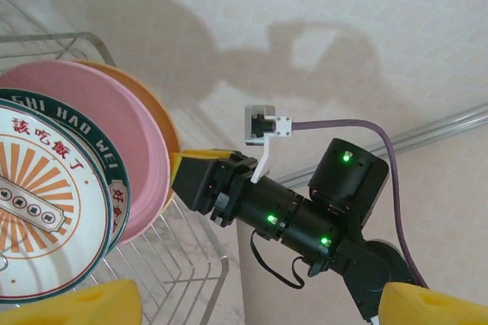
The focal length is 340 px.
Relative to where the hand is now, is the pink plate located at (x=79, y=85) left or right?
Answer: Left
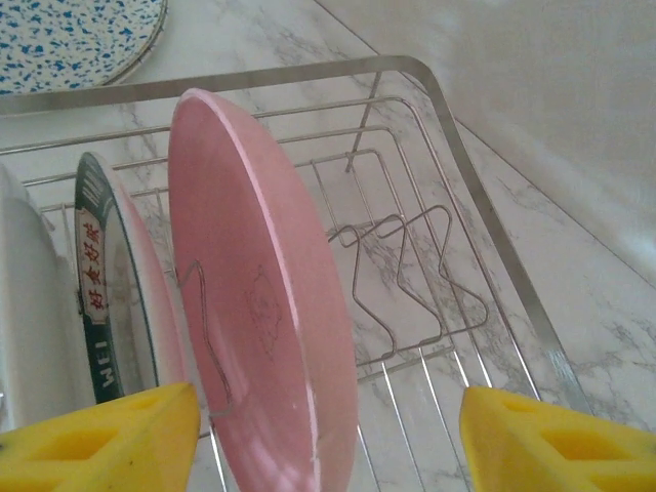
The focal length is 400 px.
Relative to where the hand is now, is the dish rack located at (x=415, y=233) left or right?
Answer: Right
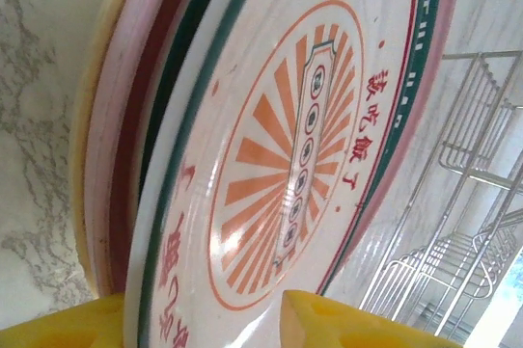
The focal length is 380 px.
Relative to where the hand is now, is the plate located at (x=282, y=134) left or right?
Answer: Right
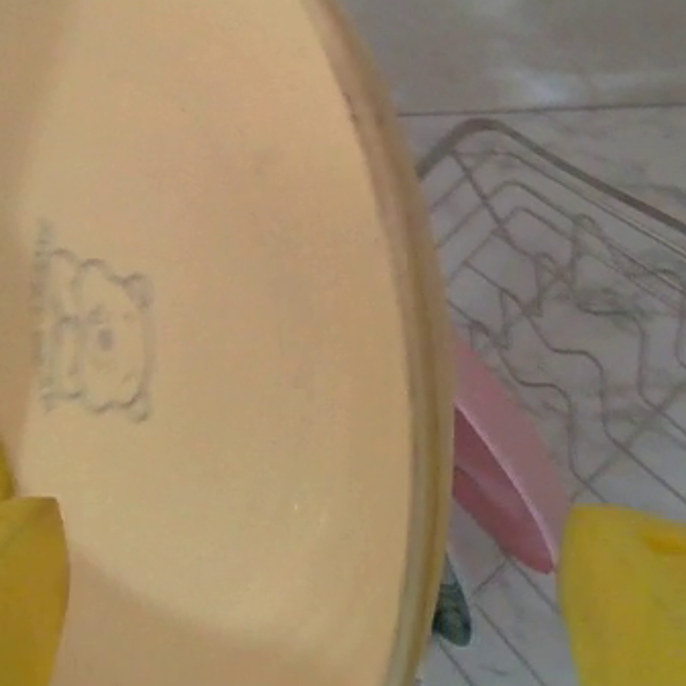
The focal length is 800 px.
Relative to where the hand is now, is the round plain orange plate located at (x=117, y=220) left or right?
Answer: Left
